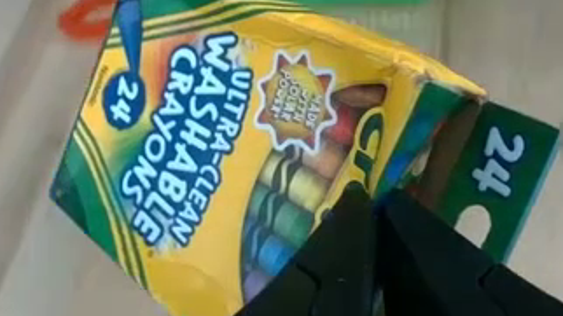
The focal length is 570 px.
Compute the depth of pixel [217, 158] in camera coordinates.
123 mm

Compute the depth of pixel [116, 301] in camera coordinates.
326 mm

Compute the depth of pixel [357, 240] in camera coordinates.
82 mm

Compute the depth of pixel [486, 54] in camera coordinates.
340 mm

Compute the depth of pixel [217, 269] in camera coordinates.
119 mm

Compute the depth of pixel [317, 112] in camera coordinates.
111 mm

